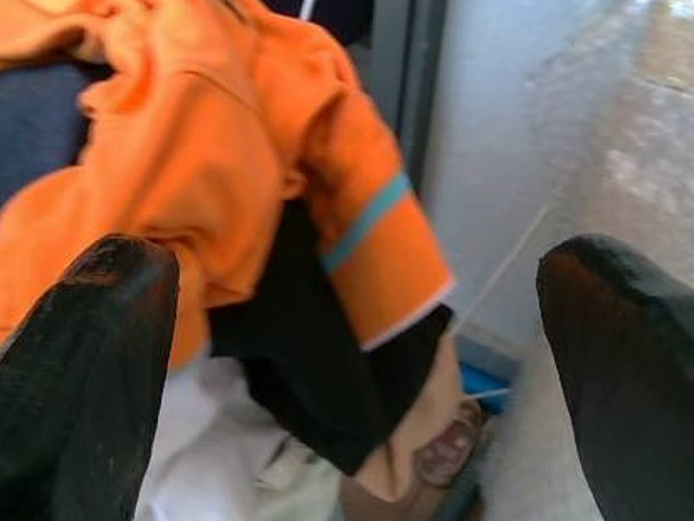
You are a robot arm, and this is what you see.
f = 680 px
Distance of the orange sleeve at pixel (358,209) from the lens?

about 10.8 in

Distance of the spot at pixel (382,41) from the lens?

about 34.2 in

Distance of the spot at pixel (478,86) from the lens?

about 35.1 in

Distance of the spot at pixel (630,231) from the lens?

about 11.3 in

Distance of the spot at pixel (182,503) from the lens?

about 9.6 in

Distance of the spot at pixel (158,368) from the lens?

about 3.8 in

